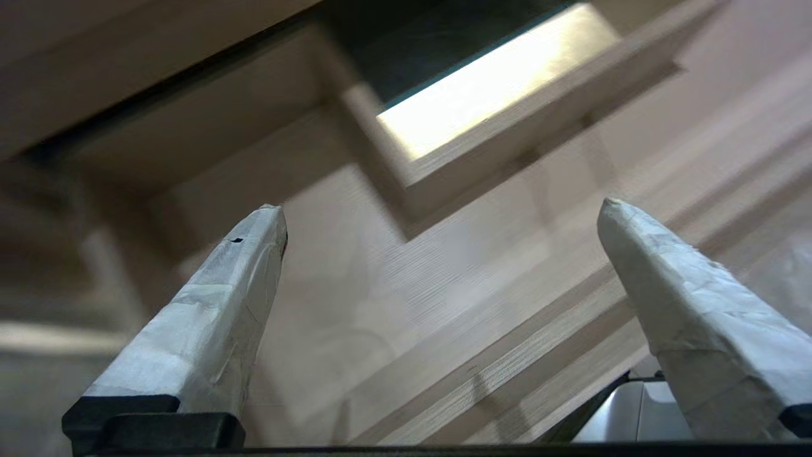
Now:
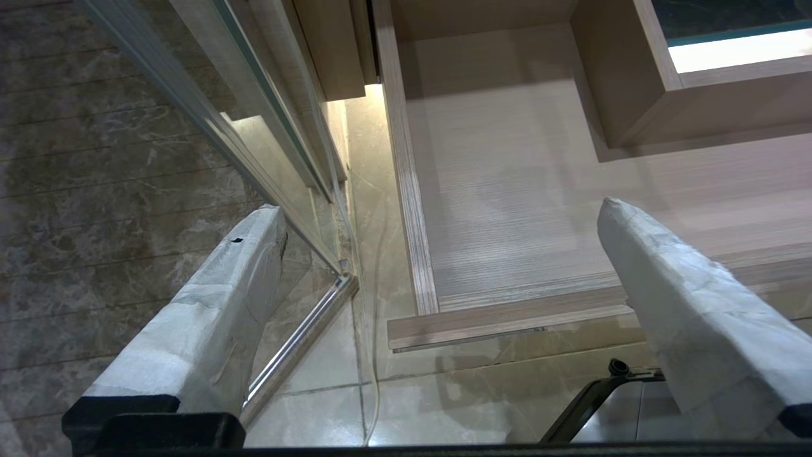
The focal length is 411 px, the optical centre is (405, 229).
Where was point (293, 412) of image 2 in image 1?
out of view
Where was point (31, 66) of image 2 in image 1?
out of view
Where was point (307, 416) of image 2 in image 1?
out of view
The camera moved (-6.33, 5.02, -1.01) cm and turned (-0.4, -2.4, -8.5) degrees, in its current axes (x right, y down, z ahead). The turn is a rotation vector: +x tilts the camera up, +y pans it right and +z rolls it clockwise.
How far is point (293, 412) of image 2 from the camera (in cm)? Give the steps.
In image 1: out of view, so can't triangulate
Depth ≈ 62.7 cm
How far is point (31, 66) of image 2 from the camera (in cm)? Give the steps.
In image 1: out of view, so can't triangulate
Depth ≈ 82.3 cm
